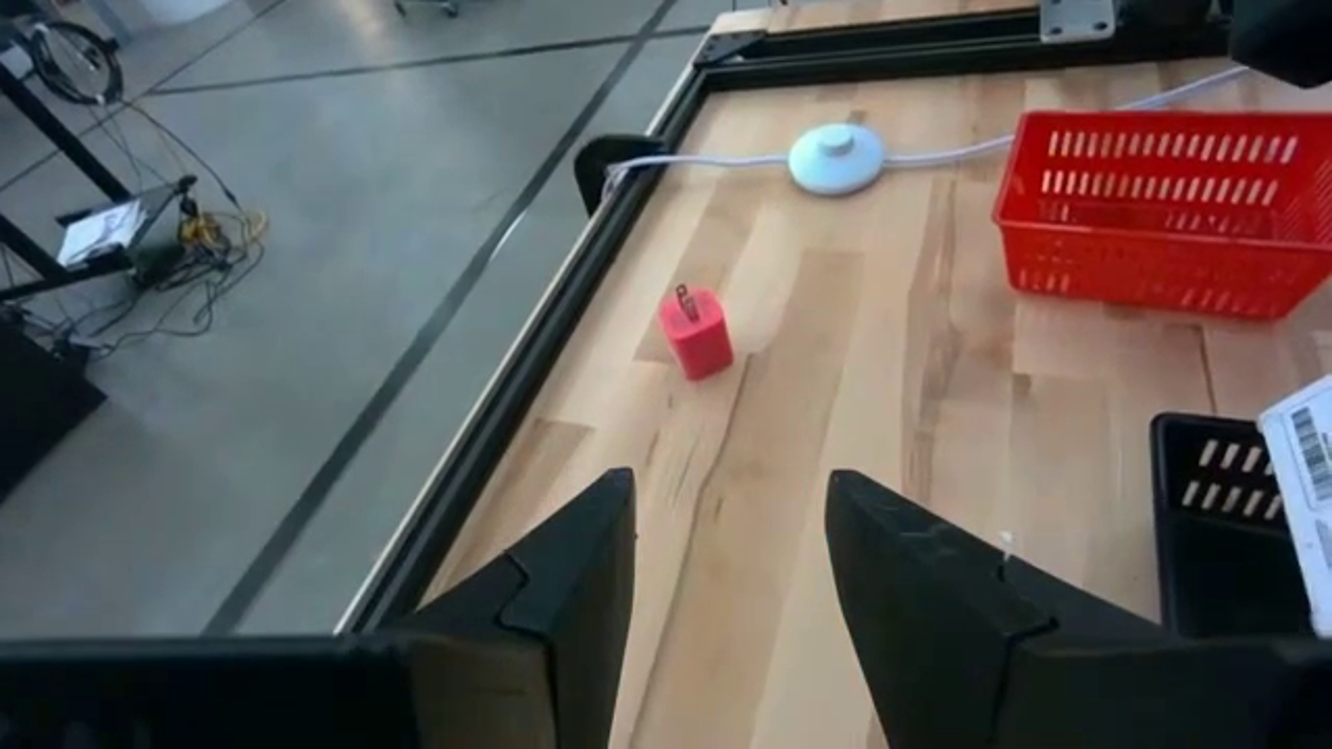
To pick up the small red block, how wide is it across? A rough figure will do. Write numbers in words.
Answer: Thirty-five millimetres.
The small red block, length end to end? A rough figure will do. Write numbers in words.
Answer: Fifty-five millimetres.
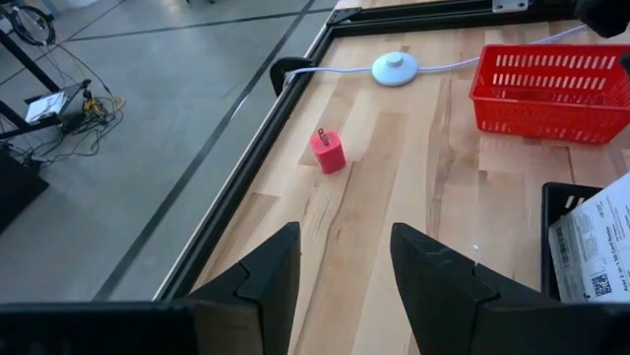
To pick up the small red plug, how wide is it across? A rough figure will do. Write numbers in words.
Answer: Thirty-six millimetres.
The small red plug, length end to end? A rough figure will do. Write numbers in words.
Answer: Fifty-seven millimetres.
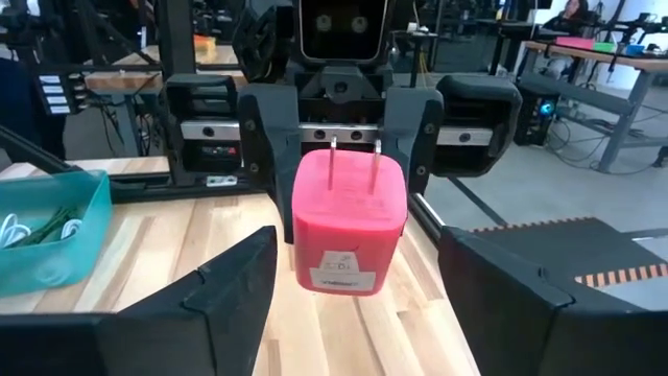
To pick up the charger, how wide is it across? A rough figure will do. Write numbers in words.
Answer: Thirty-two millimetres.
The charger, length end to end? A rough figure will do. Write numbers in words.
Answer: Forty-eight millimetres.
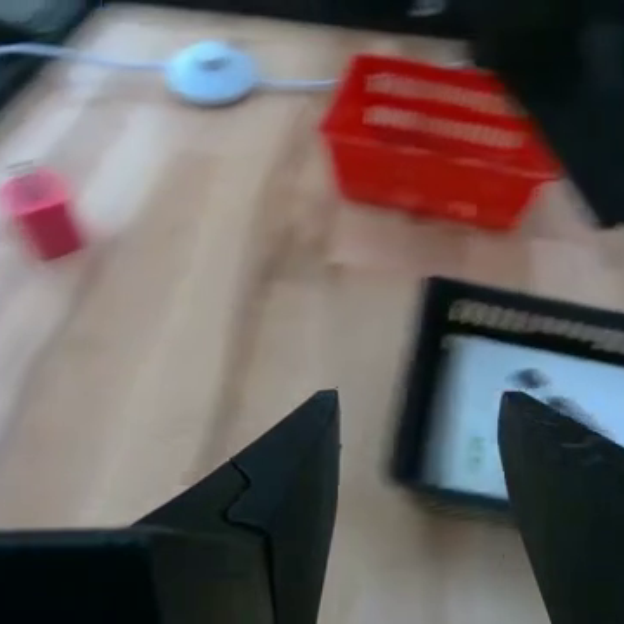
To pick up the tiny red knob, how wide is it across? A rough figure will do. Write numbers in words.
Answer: Thirty-two millimetres.
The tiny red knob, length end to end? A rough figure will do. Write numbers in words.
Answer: Fifty-two millimetres.
